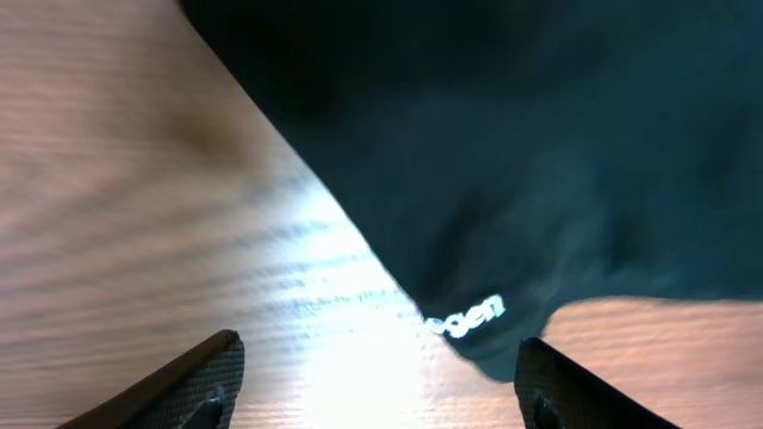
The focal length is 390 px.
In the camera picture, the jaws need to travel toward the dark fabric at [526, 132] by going up.
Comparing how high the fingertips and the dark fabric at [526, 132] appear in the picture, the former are lower.
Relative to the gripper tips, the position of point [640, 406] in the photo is lower.
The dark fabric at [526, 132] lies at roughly 12.8 cm from the camera.
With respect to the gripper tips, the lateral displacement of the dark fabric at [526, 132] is 4.8 cm right.
